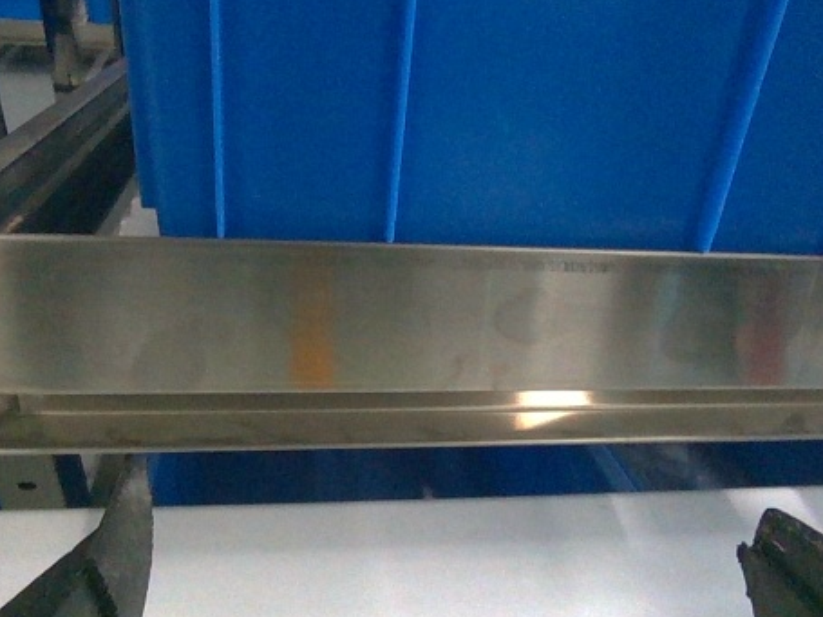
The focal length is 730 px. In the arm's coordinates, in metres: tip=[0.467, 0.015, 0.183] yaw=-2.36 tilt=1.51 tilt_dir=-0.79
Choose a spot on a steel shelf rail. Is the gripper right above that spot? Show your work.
Steel shelf rail: at (398, 321)
Going straight down, the gripper lands: below the picture
Gap right in the picture ~ 0.008 m
Gap up in the picture ~ 0.194 m
Picture right, in the arm's axes = (cos(yaw), sin(yaw)) = (cos(-2.36), sin(-2.36)) = (-0.710, -0.704)
Picture up, in the arm's axes = (-sin(yaw), cos(yaw)) = (0.704, -0.710)
Move = gap right * picture right + gap up * picture up = 0.008 * (-0.710, -0.704) + 0.194 * (0.704, -0.710) = (0.131, -0.143) m
Goal = tip + move = (0.467, 0.015) + (0.131, -0.143) = (0.598, -0.128) m
Distance to move = sqrt(0.131**2 + (-0.143)**2) = 0.194 m
Lined up (within 0.02 m)? 0.194 >= 0.02, so no
